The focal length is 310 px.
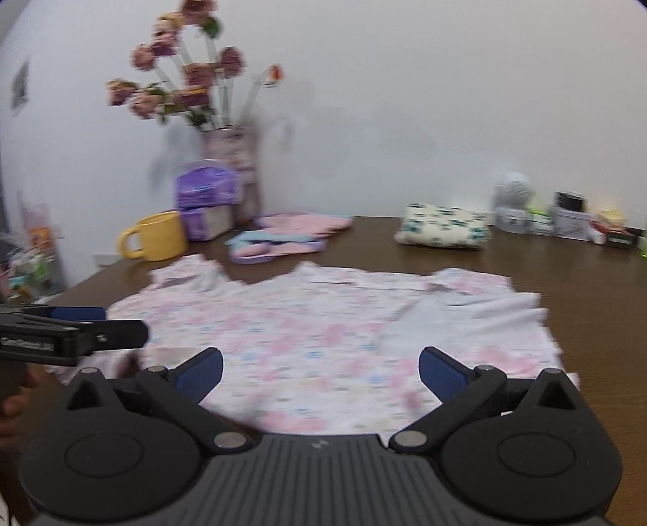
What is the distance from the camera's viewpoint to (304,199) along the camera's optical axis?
2.563 feet

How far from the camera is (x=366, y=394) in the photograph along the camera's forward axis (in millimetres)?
215

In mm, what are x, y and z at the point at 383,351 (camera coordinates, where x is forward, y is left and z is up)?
(261, -53, -77)

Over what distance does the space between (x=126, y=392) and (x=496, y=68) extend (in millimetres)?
803

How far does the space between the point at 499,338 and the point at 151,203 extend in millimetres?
1060

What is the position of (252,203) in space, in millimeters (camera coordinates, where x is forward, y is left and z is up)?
(778, 182, 155)

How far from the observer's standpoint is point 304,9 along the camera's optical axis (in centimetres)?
58.4

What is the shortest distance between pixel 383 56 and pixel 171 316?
2.232 ft

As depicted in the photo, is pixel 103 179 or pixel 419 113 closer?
pixel 419 113

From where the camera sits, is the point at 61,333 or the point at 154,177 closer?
the point at 61,333

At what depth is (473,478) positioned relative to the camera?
0.040 meters

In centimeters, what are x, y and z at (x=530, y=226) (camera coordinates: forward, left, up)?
(57.8, -46.2, 8.5)

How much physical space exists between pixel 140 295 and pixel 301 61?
0.637 m

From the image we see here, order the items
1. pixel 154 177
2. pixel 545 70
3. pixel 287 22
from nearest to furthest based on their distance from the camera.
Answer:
pixel 545 70 < pixel 287 22 < pixel 154 177

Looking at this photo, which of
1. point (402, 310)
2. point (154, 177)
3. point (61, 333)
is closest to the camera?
point (61, 333)

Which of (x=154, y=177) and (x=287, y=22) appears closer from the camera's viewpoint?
(x=287, y=22)

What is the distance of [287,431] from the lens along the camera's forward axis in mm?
187

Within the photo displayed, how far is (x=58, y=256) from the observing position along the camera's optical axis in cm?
129.2

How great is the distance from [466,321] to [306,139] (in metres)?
0.598

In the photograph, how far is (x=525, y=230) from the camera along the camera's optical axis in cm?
57.9

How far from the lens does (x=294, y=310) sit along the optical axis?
0.339m

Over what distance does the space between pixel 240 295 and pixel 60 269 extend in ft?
5.601

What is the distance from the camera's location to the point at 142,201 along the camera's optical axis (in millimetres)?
948
